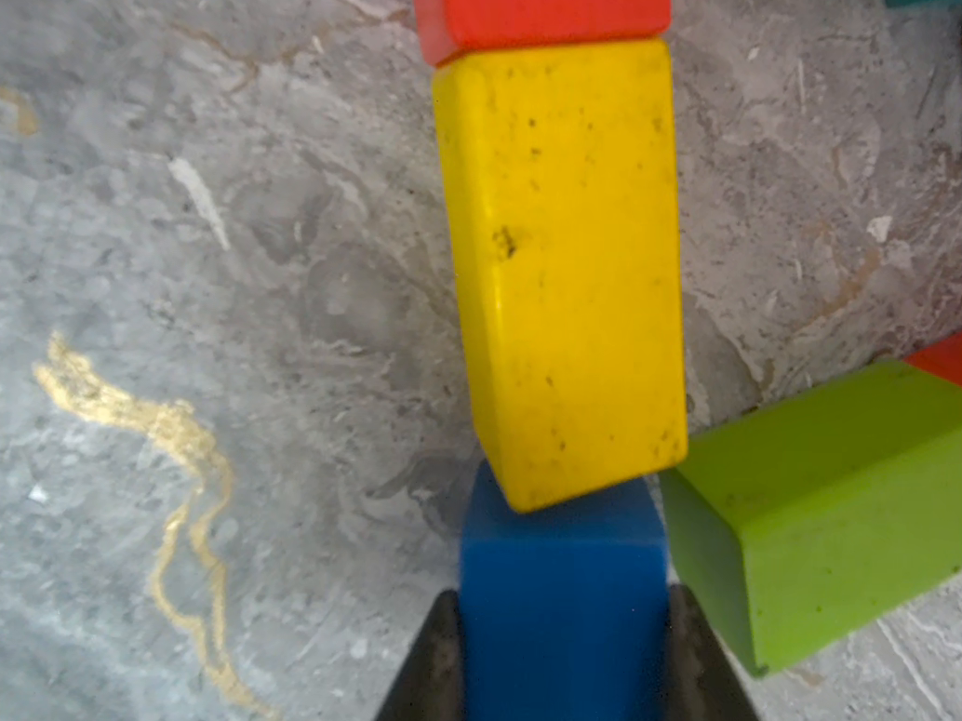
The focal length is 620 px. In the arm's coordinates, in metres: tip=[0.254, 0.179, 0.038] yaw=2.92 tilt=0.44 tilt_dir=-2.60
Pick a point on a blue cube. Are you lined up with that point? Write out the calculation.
Blue cube: at (563, 570)
Going straight down, the gripper lands at: (572, 626)
Offset right in the picture ≈ -0.003 m
Offset up in the picture ≈ 0.012 m
Picture right, in the arm's axes = (cos(yaw), sin(yaw)) = (cos(2.92), sin(2.92)) = (-0.976, 0.220)
Picture up, in the arm's axes = (-sin(yaw), cos(yaw)) = (-0.220, -0.976)
Move = offset right × picture right + offset up × picture up = -0.003 × (-0.976, 0.220) + 0.012 × (-0.220, -0.976) = (0.000, -0.012) m
Goal = tip + move = (0.254, 0.179) + (0.000, -0.012) = (0.254, 0.167) m
Distance to move = √(0.000² + (-0.012)²) = 0.012 m
Lined up (within 0.02 m)? 0.012 < 0.02, so yes
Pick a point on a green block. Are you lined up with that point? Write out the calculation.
Green block: at (842, 497)
Going straight down, the gripper lands at: (572, 626)
Offset right in the picture ≈ 0.051 m
Offset up in the picture ≈ 0.010 m
Picture right, in the arm's axes = (cos(yaw), sin(yaw)) = (cos(2.92), sin(2.92)) = (-0.976, 0.220)
Picture up, in the arm's axes = (-sin(yaw), cos(yaw)) = (-0.220, -0.976)
Move = offset right × picture right + offset up × picture up = 0.051 × (-0.976, 0.220) + 0.010 × (-0.220, -0.976) = (-0.052, 0.001) m
Goal = tip + move = (0.254, 0.179) + (-0.052, 0.001) = (0.202, 0.180) m
Distance to move = √((-0.052)² + 0.001²) = 0.052 m
Lined up (within 0.02 m)? 0.052 ≥ 0.02, so no
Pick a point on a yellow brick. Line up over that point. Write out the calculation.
Yellow brick: at (551, 121)
Going straight down, the gripper lands at: (572, 626)
Offset right in the picture ≈ -0.004 m
Offset up in the picture ≈ 0.070 m
Picture right, in the arm's axes = (cos(yaw), sin(yaw)) = (cos(2.92), sin(2.92)) = (-0.976, 0.220)
Picture up, in the arm's axes = (-sin(yaw), cos(yaw)) = (-0.220, -0.976)
Move = offset right × picture right + offset up × picture up = -0.004 × (-0.976, 0.220) + 0.070 × (-0.220, -0.976) = (-0.011, -0.069) m
Goal = tip + move = (0.254, 0.179) + (-0.011, -0.069) = (0.243, 0.110) m
Distance to move = √((-0.011)² + (-0.069)²) = 0.070 m
Lined up before moving (within 0.02 m)? 0.070 ≥ 0.02, so no
